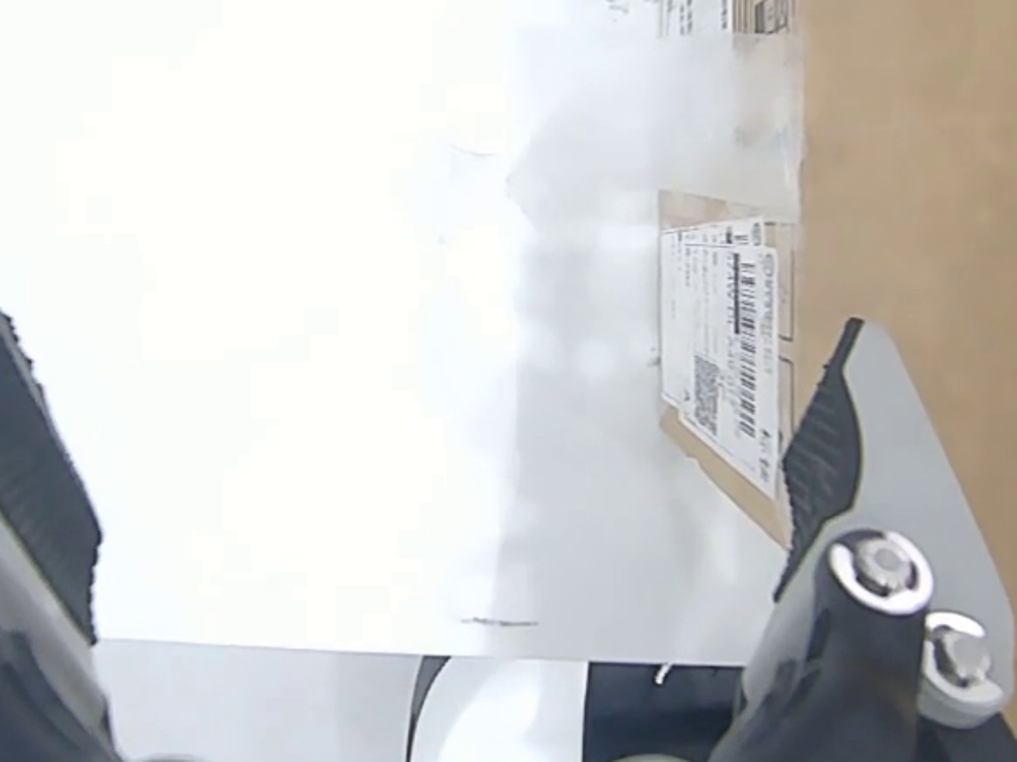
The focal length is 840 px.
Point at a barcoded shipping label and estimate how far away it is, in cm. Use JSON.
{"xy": [721, 276], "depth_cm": 29.5}
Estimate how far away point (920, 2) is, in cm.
18.1
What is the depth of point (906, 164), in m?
0.186
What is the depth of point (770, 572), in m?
0.395
